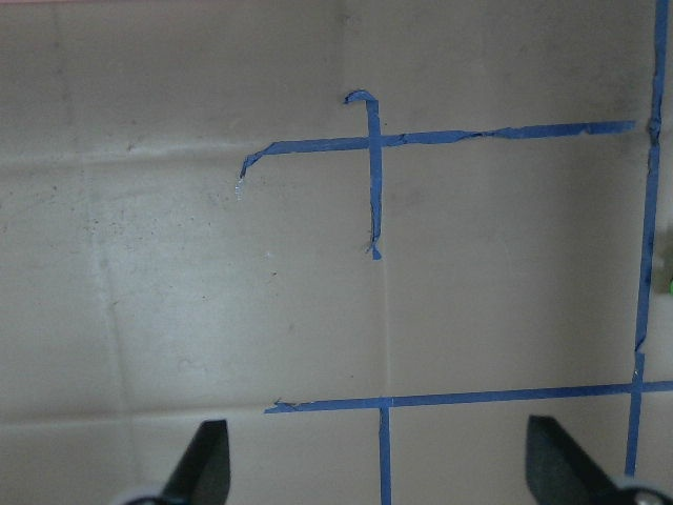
How far does the camera sit from the spot at pixel (98, 31)? Answer in a sentence.
As far as I can tell, the spot at pixel (98, 31) is 392 mm from the camera.
how far the spot at pixel (180, 247) from the spot at pixel (40, 78)
Answer in a sentence.
The spot at pixel (180, 247) and the spot at pixel (40, 78) are 178 mm apart.
Judging from the image, how far is the spot at pixel (513, 64) from the spot at pixel (98, 31)? Answer in a sentence.
The spot at pixel (513, 64) and the spot at pixel (98, 31) are 340 mm apart.
What's the distance to the spot at pixel (522, 459) from the camera position? Answer in a sentence.
As far as I can tell, the spot at pixel (522, 459) is 476 mm from the camera.
